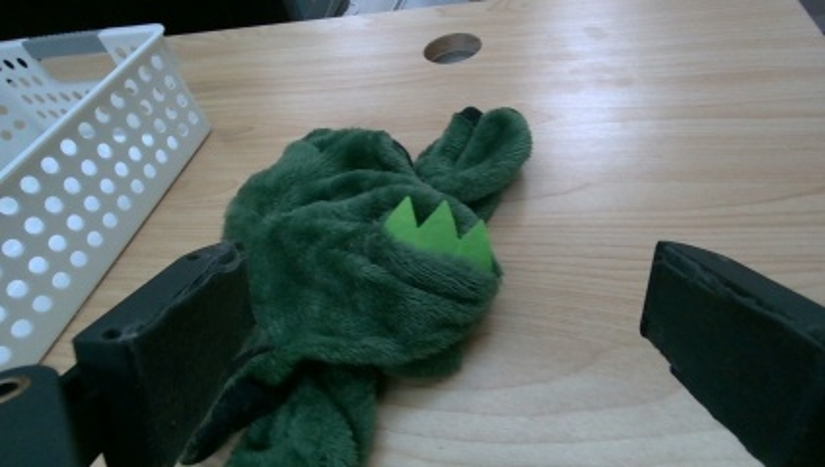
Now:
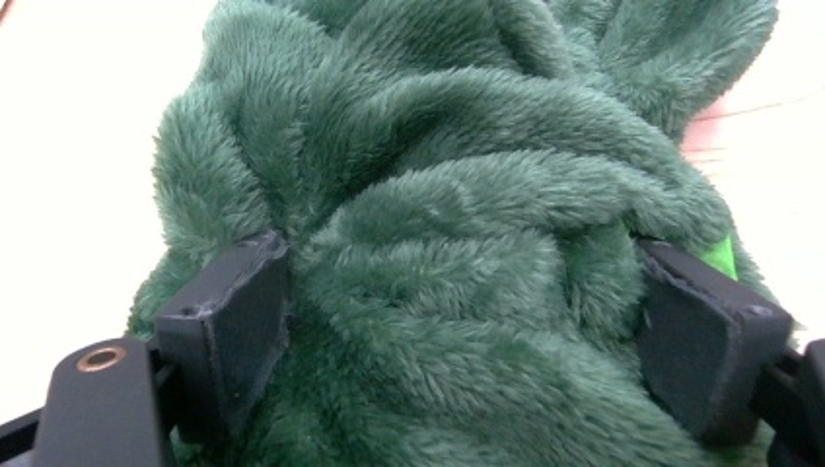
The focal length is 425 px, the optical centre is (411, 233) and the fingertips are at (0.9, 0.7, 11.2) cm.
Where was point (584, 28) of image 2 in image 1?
[447, 157]
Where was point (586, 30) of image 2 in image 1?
[448, 158]
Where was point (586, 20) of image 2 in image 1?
[448, 153]
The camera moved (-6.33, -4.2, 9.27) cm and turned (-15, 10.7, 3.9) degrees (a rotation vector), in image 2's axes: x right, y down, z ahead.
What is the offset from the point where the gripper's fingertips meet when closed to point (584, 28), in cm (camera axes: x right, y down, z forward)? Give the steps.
Same point in image 1: (447, 157)
Lens distortion: small
With the camera's turn undone = (447, 157) rotated by (15, -10.7, -3.9) degrees = (357, 33)
Parallax in x = 357 − 584 = -227 px
Pixels from centre = 357 − 411 = -54 px
Depth = (focal length × move right − pixels from centre × move ahead) / parallax = (425 × (-6.33) − (-54) × 9.27) / (-227) = (-2690.25 − (-500.58)) / (-227) = -2189.67 / (-227) = 9.6 cm
Right of the camera = (x − centre x) × depth / focal length = (584 − 411) × 9.6 / 425 = 3.9 cm
Down from the camera = (y − centre y) × depth / focal length = (28 − 233) × 9.6 / 425 = -4.6 cm
Offset = (right, down, depth) − fingertips = (3.9, -4.6, 9.6) − (0.9, 0.7, 11.2) = (3.0, -5.3, -1.6) cm
If I closed now, would that point be between the fingertips? no
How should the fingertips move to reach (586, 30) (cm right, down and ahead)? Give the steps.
Same point in image 1: (448, 158)
Lens distortion: small
With the camera's turn undone = (448, 158) rotated by (15, -10.7, -3.9) degrees = (358, 34)
Parallax in x = 358 − 586 = -228 px
Pixels from centre = 358 − 411 = -53 px
Depth = (focal length × move right − pixels from centre × move ahead) / parallax = (425 × (-6.33) − (-53) × 9.27) / (-228) = (-2690.25 − (-491.31)) / (-228) = -2198.94 / (-228) = 9.6 cm
Right of the camera = (x − centre x) × depth / focal length = (586 − 411) × 9.6 / 425 = 4.0 cm
Down from the camera = (y − centre y) × depth / focal length = (30 − 233) × 9.6 / 425 = -4.6 cm
Offset = (right, down, depth) − fingertips = (4.0, -4.6, 9.6) − (0.9, 0.7, 11.2) = (3.1, -5.3, -1.6) cm
If I closed now, would that point be between the fingertips? no
